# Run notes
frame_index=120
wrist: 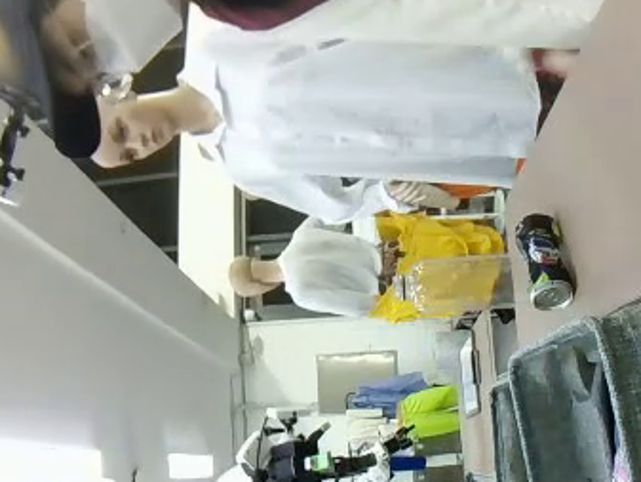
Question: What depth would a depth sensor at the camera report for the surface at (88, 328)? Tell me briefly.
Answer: Looks like 10.9 feet.

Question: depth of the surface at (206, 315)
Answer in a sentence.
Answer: I'd estimate 17.0 feet.

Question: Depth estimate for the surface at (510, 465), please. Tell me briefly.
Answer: Somewhere near 3.3 feet.

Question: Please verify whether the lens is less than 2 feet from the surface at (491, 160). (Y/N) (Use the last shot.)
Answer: N

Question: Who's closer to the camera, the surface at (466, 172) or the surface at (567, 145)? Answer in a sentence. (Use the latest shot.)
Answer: The surface at (567, 145) is closest.

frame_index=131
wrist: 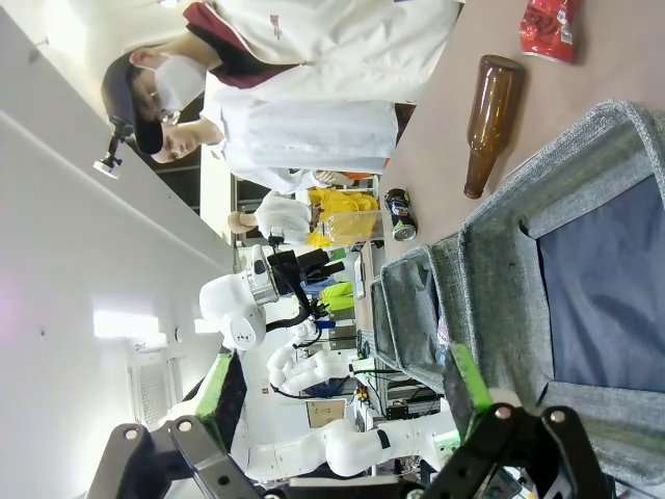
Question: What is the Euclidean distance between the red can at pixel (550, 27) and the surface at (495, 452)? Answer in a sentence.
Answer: It's about 1.1 feet.

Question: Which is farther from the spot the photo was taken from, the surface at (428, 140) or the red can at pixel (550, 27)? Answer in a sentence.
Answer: The surface at (428, 140), it's more distant.

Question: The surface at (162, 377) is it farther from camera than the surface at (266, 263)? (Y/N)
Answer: Y

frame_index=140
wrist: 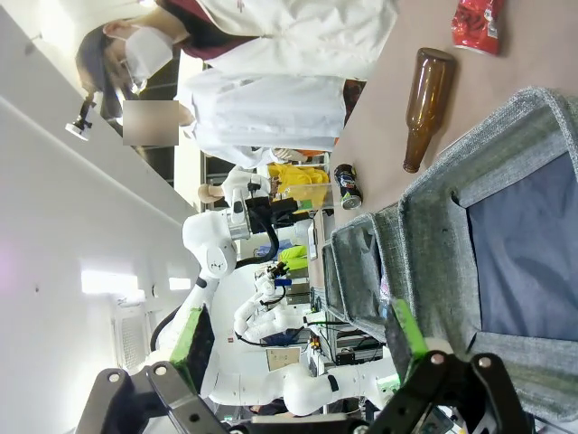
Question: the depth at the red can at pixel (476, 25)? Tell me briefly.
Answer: Maybe 0.8 feet.

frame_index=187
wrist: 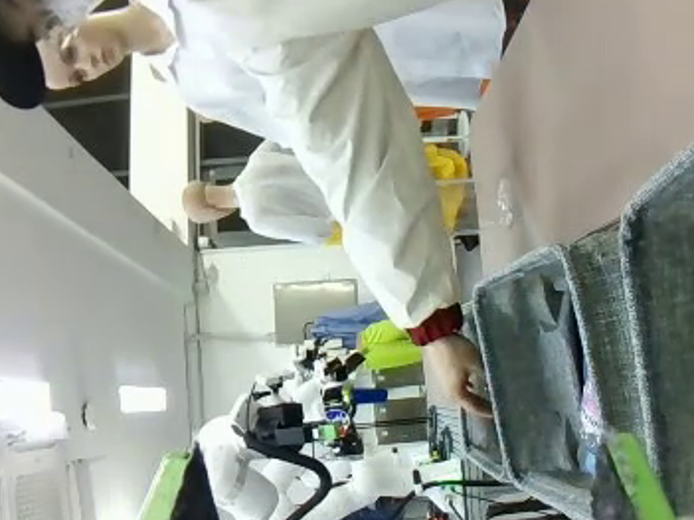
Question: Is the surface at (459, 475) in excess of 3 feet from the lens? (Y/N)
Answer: Y

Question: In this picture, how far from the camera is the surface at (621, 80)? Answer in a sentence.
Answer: I'd say 1.9 feet.

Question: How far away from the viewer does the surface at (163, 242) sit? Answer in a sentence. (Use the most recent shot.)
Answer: It's 16.9 feet away.

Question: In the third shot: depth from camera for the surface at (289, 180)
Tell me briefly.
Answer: 8.4 feet, roughly.

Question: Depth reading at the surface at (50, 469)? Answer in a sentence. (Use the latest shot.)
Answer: It's about 9.8 feet away.

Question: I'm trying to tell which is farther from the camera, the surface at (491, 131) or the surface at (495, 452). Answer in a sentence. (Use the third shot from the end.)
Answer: It's the surface at (491, 131).

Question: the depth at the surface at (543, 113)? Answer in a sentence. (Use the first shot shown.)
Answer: That's 4.1 feet.

